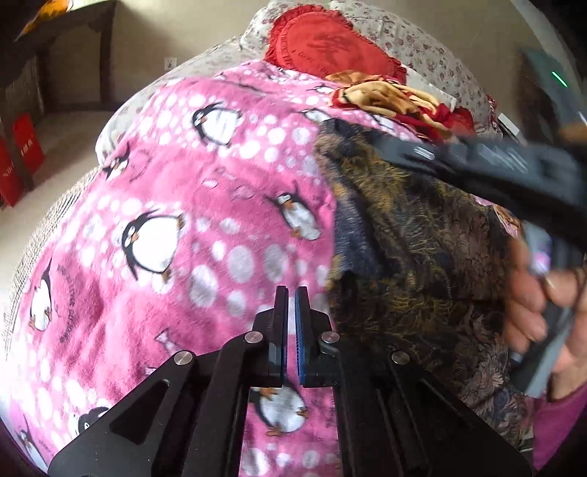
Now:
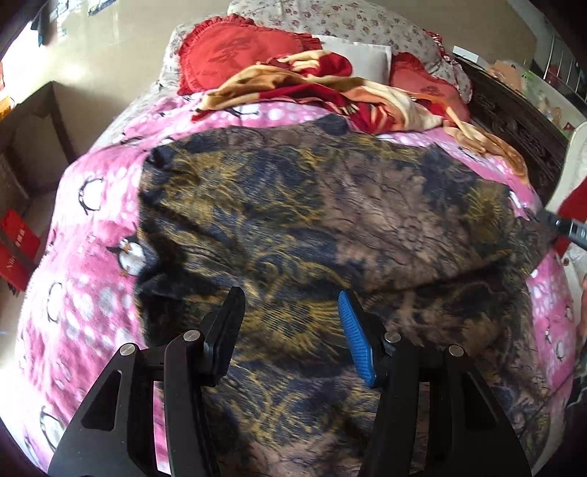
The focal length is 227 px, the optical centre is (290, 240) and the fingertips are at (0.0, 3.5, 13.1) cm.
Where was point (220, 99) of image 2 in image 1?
[368, 102]
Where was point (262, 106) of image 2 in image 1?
[395, 125]
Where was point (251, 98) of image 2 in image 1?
[389, 113]
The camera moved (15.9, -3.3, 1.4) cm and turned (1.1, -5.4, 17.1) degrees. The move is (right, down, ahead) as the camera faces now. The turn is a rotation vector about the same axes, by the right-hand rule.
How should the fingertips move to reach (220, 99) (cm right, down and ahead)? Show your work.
In image 1: (368, 102)
Lens distortion: too large to triangulate
Depth: about 23.7 cm
Right of the camera: about -8.9 cm
Down from the camera: about -17.8 cm
Offset = (right, down, depth) - fingertips = (-8.9, -17.8, 23.7) - (0.0, 3.5, 13.1) = (-8.9, -21.3, 10.6) cm
Between the fingers? no
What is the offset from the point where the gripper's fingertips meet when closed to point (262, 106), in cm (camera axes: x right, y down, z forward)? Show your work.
In image 1: (395, 125)
Lens distortion: too large to triangulate
Depth: about 25.2 cm
Right of the camera: about -3.7 cm
Down from the camera: about -17.2 cm
Offset = (right, down, depth) - fingertips = (-3.7, -17.2, 25.2) - (0.0, 3.5, 13.1) = (-3.7, -20.7, 12.1) cm
Between the fingers? no
